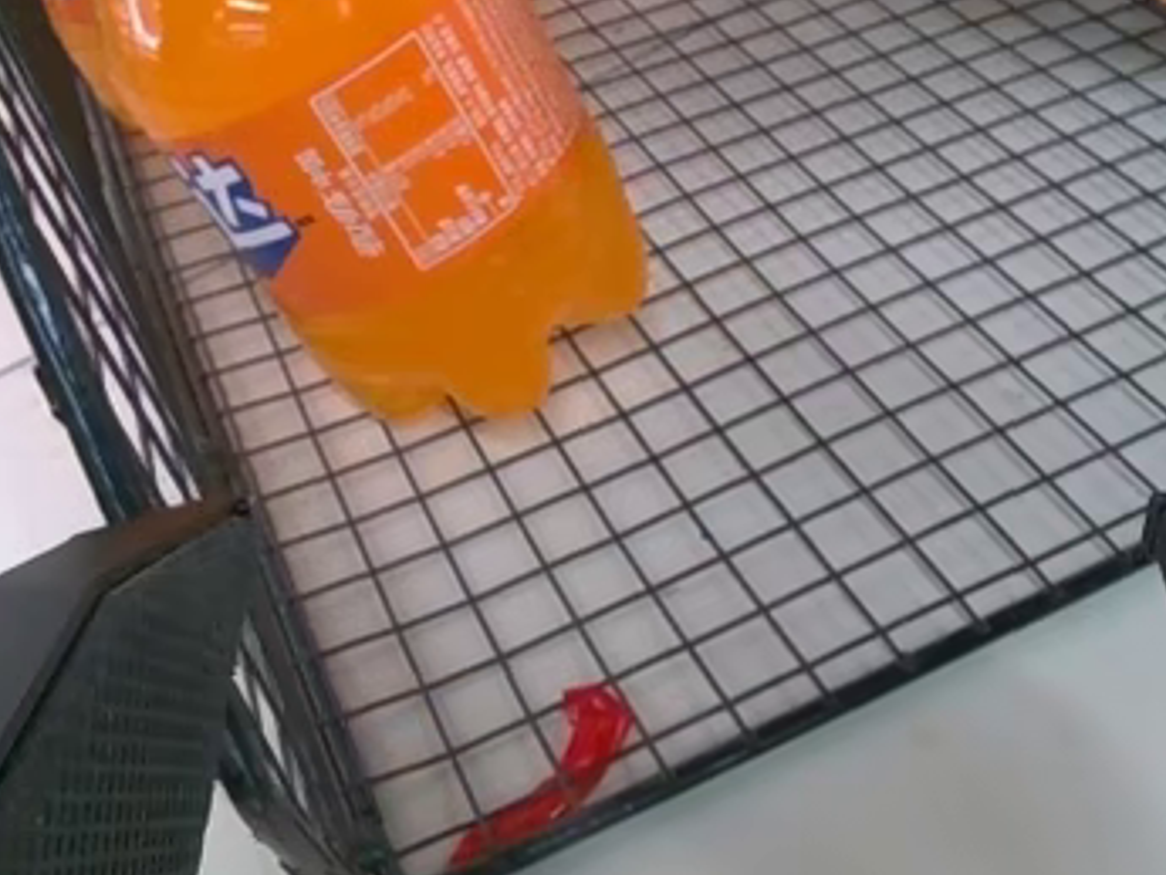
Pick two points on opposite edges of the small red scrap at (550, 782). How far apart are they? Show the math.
Actual span: about 2.7 cm
Endpoints: (502, 849), (616, 693)
Apparent span = sqrt((616 - 502)^2 + (849 - 693)^2) = 193 px
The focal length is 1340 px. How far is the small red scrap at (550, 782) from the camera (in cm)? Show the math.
Depth = focal length * actual span / apparent span = 1340 * 2.7 / 193 = 18.7 cm
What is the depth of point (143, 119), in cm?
20.6
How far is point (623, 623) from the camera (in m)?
0.203
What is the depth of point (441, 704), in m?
0.198
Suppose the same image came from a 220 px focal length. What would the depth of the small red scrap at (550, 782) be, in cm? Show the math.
Depth = focal length * actual span / apparent span = 220 * 2.7 / 193 = 3.1 cm
